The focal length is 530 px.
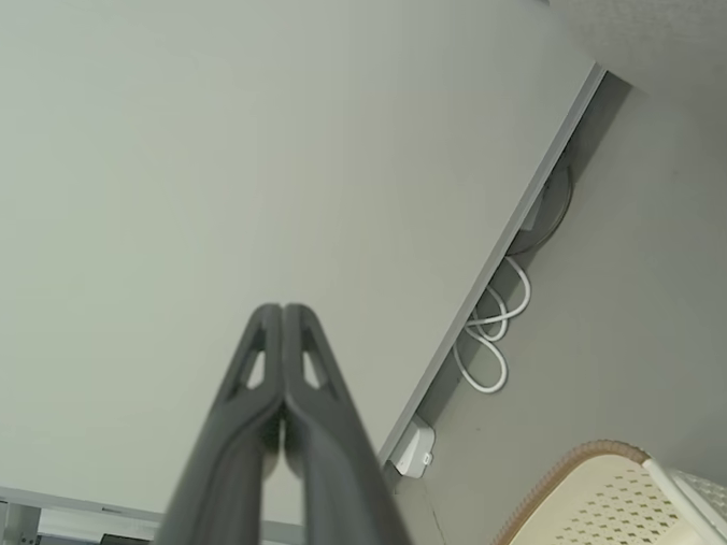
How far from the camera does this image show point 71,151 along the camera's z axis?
0.58m

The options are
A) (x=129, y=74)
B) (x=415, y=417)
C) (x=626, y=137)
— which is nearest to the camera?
(x=129, y=74)

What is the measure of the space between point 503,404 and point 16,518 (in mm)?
1016

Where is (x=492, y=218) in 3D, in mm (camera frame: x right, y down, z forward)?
(173, -73, 757)

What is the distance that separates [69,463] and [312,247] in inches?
21.05

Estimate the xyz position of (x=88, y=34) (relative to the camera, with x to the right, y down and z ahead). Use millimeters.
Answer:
(-297, -260, 538)

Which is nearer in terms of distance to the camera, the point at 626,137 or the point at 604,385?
the point at 604,385

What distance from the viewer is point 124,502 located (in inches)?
32.92

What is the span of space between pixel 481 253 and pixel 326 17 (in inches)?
14.85

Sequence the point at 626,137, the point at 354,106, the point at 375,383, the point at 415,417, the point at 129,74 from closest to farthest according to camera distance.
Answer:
1. the point at 129,74
2. the point at 354,106
3. the point at 626,137
4. the point at 375,383
5. the point at 415,417

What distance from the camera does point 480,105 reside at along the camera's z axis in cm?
68.1

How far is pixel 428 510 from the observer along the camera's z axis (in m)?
0.88

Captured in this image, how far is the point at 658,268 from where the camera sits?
632mm

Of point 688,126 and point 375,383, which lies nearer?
point 688,126

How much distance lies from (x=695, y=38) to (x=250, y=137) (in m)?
0.47

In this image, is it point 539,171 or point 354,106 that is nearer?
point 354,106

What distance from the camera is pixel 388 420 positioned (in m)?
0.88

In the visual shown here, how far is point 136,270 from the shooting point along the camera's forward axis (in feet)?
2.18

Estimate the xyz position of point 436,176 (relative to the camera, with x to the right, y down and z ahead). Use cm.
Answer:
(9.1, -12.4, 70.9)

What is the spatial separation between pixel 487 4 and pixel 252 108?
0.966ft

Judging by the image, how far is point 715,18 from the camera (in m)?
0.25

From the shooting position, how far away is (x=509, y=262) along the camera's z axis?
87.2cm

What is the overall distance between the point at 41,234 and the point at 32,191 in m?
0.06
